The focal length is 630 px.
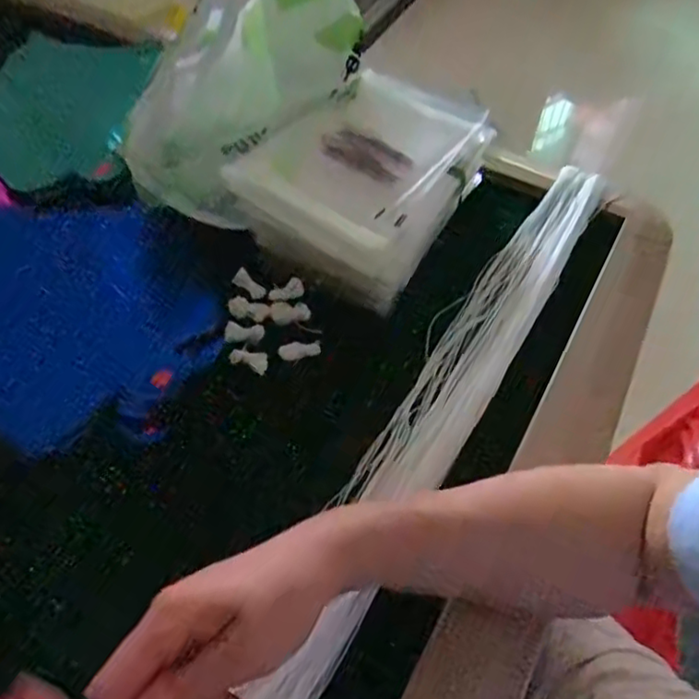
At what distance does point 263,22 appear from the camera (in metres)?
0.58

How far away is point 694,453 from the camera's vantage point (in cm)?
93.0

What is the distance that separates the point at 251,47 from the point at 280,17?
4.7cm

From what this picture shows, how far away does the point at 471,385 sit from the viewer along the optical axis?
516 mm

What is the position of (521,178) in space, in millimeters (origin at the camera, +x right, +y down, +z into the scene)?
(171, -170, 627)

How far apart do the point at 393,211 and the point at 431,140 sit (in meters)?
0.11

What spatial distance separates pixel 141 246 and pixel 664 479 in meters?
0.42

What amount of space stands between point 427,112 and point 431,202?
0.355 ft

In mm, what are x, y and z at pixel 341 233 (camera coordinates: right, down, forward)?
(-6, -91, 495)

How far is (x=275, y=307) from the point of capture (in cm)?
52.2

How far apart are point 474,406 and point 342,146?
9.75 inches

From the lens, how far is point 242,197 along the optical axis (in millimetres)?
502

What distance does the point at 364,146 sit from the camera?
541 millimetres

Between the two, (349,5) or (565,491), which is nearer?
(565,491)

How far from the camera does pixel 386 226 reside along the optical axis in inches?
19.38

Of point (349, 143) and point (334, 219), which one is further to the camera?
point (349, 143)

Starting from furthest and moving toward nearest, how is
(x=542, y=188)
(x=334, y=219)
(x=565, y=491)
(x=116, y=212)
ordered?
(x=542, y=188) → (x=116, y=212) → (x=334, y=219) → (x=565, y=491)

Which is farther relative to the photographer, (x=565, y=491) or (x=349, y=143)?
(x=349, y=143)

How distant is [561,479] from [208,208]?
0.36 m

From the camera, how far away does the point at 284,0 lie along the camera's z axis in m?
0.54

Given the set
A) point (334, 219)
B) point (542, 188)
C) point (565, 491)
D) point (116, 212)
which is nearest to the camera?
point (565, 491)

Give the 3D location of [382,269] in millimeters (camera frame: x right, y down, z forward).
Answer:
(26, -63, 498)

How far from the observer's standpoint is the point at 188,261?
1.733 ft
